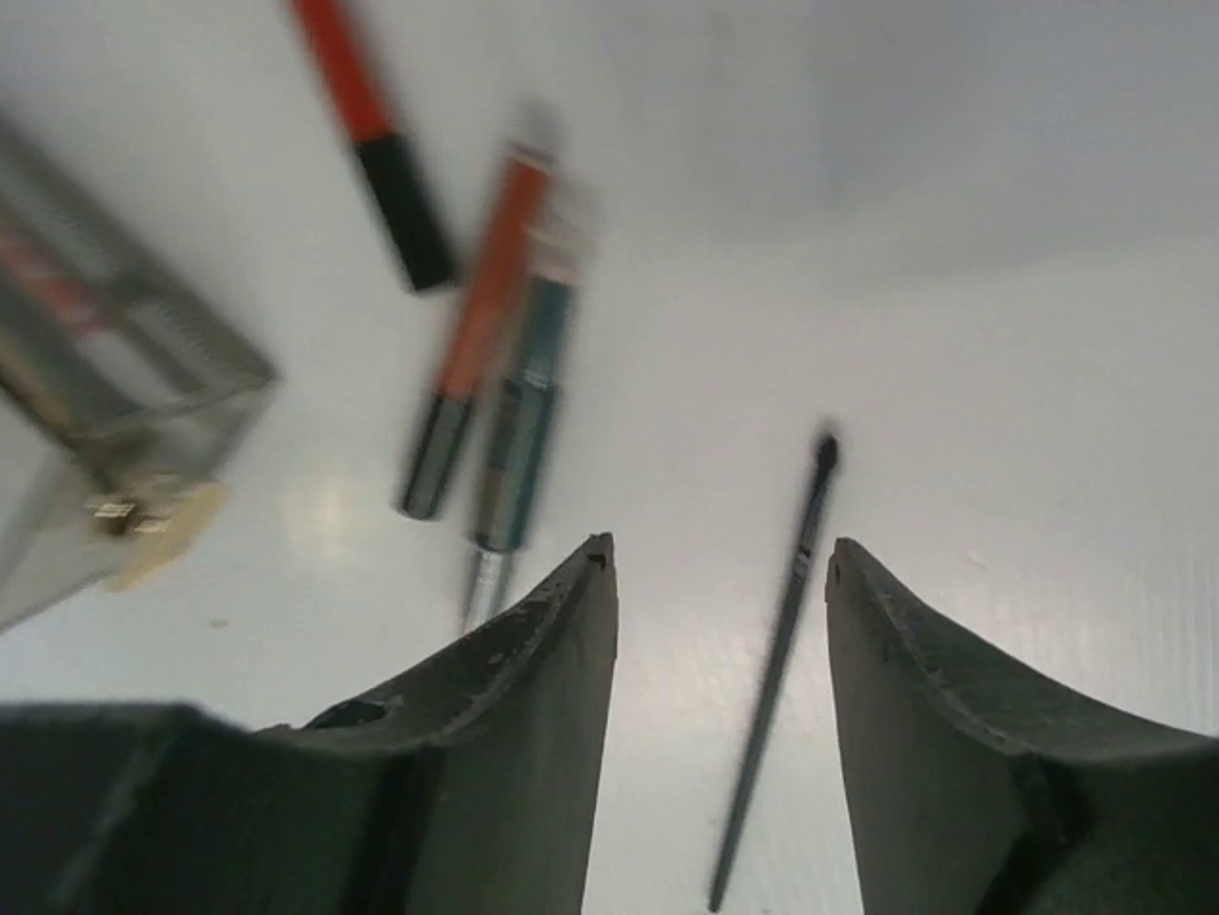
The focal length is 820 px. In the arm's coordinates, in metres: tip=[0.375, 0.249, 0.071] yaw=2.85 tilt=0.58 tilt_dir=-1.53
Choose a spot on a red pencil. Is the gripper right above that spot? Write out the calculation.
Red pencil: at (374, 143)
Spot straight below the gripper: (776, 442)
Error right in the picture ≈ -0.096 m
Error up in the picture ≈ 0.070 m
Picture right, in the arm's axes = (cos(yaw), sin(yaw)) = (cos(2.85), sin(2.85)) = (-0.958, 0.287)
Picture up, in the arm's axes = (-sin(yaw), cos(yaw)) = (-0.287, -0.958)
Move = error right × picture right + error up × picture up = -0.096 × (-0.958, 0.287) + 0.070 × (-0.287, -0.958) = (0.072, -0.095) m
New position = tip + move = (0.375, 0.249) + (0.072, -0.095) = (0.447, 0.154) m
Distance to move = √(0.072² + (-0.095)²) = 0.119 m
Lined up (within 0.02 m)? 0.119 ≥ 0.02, so no
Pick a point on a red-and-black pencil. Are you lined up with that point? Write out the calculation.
Red-and-black pencil: at (473, 334)
Spot straight below the gripper: (776, 442)
Error right in the picture ≈ -0.075 m
Error up in the picture ≈ 0.025 m
Picture right, in the arm's axes = (cos(yaw), sin(yaw)) = (cos(2.85), sin(2.85)) = (-0.958, 0.287)
Picture up, in the arm's axes = (-sin(yaw), cos(yaw)) = (-0.287, -0.958)
Move = error right × picture right + error up × picture up = -0.075 × (-0.958, 0.287) + 0.025 × (-0.287, -0.958) = (0.065, -0.045) m
New position = tip + move = (0.375, 0.249) + (0.065, -0.045) = (0.440, 0.204) m
Distance to move = √(0.065² + (-0.045)²) = 0.079 m
Lined up (within 0.02 m)? 0.079 ≥ 0.02, so no
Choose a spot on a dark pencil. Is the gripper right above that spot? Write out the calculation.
Dark pencil: at (524, 429)
Spot straight below the gripper: (776, 442)
Error right in the picture ≈ -0.062 m
Error up in the picture ≈ 0.002 m
Picture right, in the arm's axes = (cos(yaw), sin(yaw)) = (cos(2.85), sin(2.85)) = (-0.958, 0.287)
Picture up, in the arm's axes = (-sin(yaw), cos(yaw)) = (-0.287, -0.958)
Move = error right × picture right + error up × picture up = -0.062 × (-0.958, 0.287) + 0.002 × (-0.287, -0.958) = (0.059, -0.020) m
New position = tip + move = (0.375, 0.249) + (0.059, -0.020) = (0.434, 0.229) m
Distance to move = √(0.059² + (-0.020)²) = 0.062 m
Lined up (within 0.02 m)? 0.062 ≥ 0.02, so no
